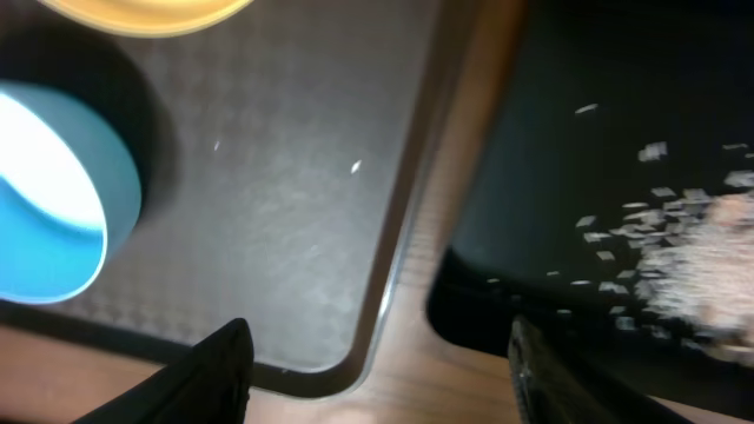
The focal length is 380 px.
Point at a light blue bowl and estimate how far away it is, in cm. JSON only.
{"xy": [68, 177], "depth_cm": 23.1}
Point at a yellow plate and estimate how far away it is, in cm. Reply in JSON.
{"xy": [137, 18], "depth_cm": 18.3}
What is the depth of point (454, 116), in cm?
19.6
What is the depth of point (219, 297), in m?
0.258
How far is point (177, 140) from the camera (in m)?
0.216
